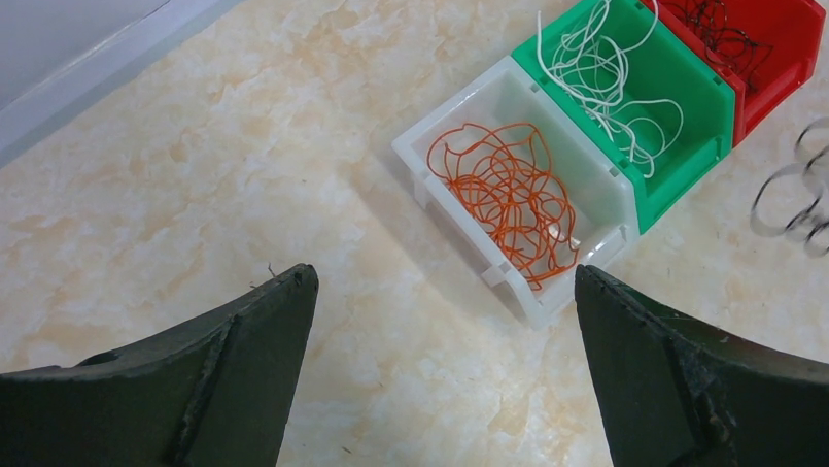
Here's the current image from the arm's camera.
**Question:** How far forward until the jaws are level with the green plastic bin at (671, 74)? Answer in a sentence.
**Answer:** That'd be 26.0 centimetres.

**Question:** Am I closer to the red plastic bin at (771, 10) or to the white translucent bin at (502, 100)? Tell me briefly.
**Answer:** The nearer one: the white translucent bin.

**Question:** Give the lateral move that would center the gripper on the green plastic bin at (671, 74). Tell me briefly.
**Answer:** Maybe 19.6 centimetres to the right.

